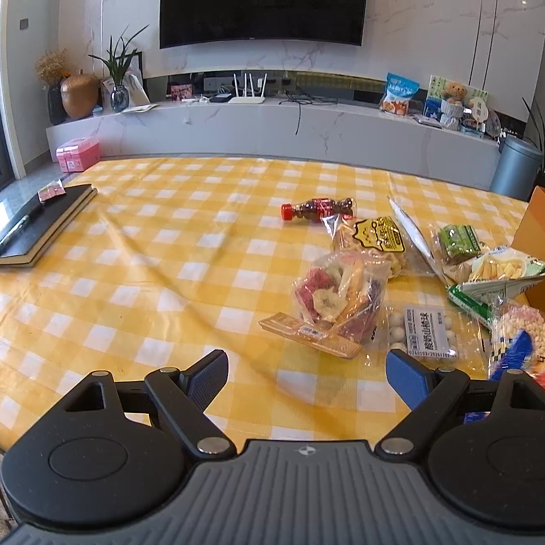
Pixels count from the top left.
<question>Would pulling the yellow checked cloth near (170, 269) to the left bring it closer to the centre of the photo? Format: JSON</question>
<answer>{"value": "no"}</answer>
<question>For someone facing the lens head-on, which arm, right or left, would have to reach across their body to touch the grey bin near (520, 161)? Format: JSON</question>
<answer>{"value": "right"}</answer>
